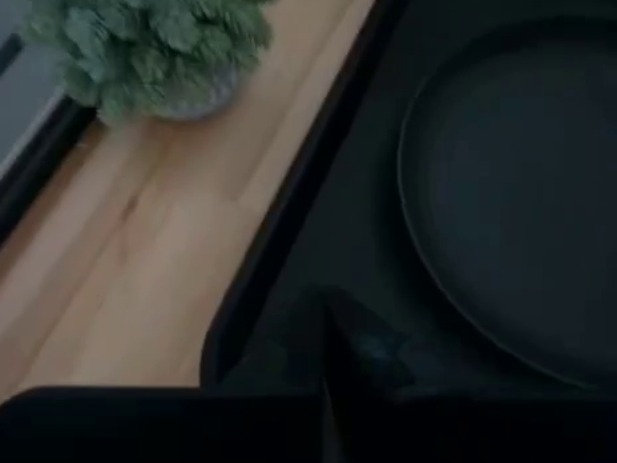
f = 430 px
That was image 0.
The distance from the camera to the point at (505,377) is 26 cm.
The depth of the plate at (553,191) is 29 cm.
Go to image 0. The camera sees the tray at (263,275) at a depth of 27 cm.
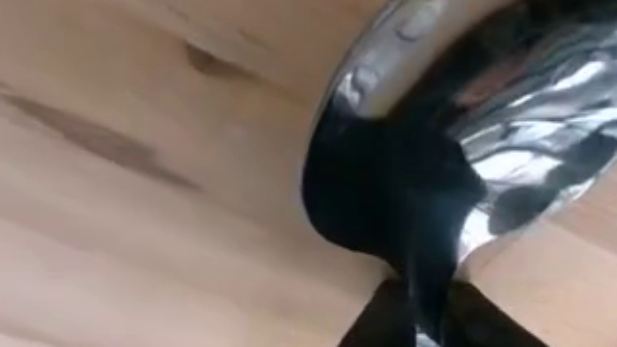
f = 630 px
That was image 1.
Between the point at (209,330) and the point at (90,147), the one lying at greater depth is the point at (209,330).
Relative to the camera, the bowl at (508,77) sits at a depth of 8 cm.
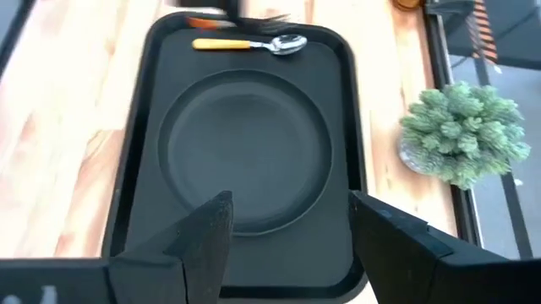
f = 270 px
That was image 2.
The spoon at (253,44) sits 49 cm from the camera.
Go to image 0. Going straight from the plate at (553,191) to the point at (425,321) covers 12 cm.
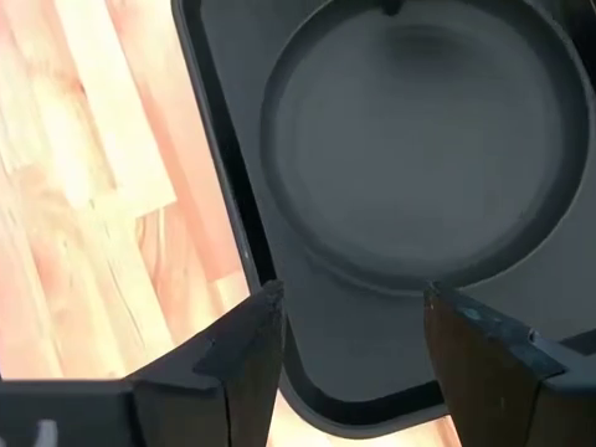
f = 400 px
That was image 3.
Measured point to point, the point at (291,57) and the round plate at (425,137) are 13 cm apart.
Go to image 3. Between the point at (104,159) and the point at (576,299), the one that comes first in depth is the point at (576,299).
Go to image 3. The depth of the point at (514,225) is 33 cm.
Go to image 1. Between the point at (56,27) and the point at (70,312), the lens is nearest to the point at (56,27).
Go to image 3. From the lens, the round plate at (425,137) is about 34 cm away.
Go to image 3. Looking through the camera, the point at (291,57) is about 35 cm away.
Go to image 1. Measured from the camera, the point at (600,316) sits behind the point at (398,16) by 4 cm.
